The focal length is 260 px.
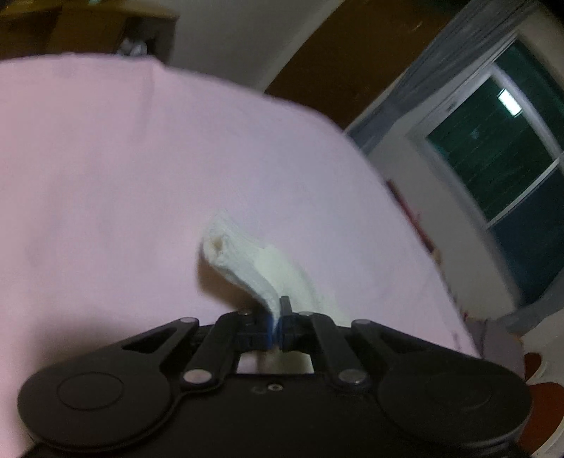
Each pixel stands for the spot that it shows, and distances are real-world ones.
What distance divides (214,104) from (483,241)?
78.16 inches

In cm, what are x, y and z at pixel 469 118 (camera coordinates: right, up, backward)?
(137.0, 85.8, -134.2)

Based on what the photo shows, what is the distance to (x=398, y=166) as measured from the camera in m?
1.70

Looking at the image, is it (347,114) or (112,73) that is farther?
(347,114)

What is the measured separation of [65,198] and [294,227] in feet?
0.55

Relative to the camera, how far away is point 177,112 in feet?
0.63

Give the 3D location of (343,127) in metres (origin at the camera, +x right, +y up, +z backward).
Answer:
(0.507, 0.850, -1.812)

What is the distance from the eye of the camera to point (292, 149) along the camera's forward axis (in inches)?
11.52

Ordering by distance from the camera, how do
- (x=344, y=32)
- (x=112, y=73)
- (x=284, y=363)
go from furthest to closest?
(x=344, y=32), (x=112, y=73), (x=284, y=363)

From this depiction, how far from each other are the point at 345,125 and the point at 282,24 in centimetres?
104.0

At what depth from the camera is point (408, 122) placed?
1.58 m

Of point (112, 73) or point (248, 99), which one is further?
point (248, 99)

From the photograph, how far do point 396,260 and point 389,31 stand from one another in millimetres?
2051

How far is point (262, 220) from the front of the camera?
0.636ft

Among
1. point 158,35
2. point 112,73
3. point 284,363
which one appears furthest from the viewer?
point 158,35

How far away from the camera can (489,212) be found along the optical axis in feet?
4.66

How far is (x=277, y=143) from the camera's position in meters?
0.28

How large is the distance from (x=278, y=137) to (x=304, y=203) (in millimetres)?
99

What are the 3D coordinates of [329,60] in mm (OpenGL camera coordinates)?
(431, 1448, -1731)

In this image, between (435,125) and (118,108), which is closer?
(118,108)

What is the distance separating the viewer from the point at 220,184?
0.18m

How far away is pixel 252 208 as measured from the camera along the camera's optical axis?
0.19m

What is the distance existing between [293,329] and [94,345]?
86 millimetres
